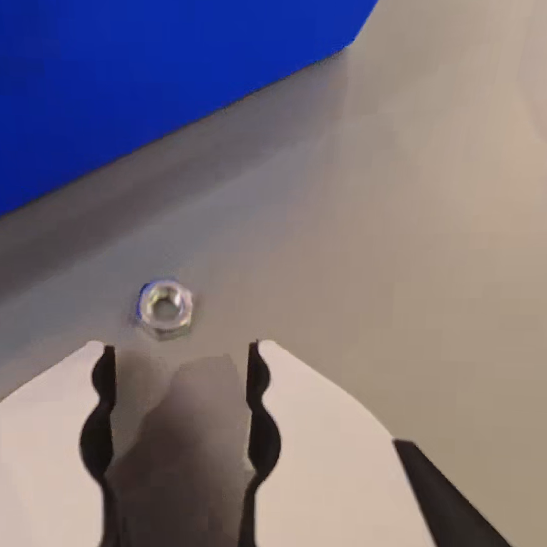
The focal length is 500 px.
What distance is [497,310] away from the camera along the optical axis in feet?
0.617

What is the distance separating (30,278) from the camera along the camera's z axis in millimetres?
151

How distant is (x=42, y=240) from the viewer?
0.158 m

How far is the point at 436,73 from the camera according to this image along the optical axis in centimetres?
22.7

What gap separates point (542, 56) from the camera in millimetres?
243

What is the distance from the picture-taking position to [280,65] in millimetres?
194

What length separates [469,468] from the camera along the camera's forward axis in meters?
0.161

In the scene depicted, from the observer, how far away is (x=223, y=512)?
136 millimetres

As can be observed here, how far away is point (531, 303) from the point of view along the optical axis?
0.193 metres
